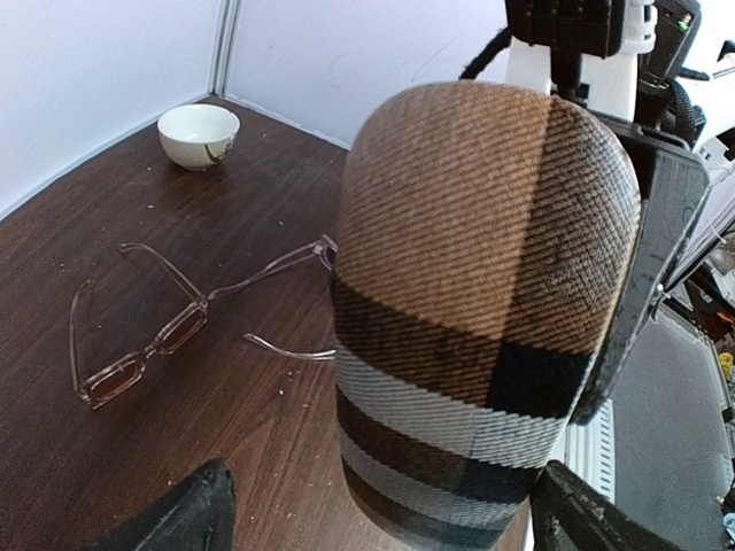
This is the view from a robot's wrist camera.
Of the point at (105, 389) and the point at (583, 416), which is a longer way from the camera? point at (105, 389)
From where this photo was taken, how far away is the point at (156, 346) in millimetres? Number only. 289
The point at (214, 102) or the point at (203, 533), farther from camera? point at (214, 102)
Guess how far the point at (57, 295) is from the lens. [millimetres] Number only. 304
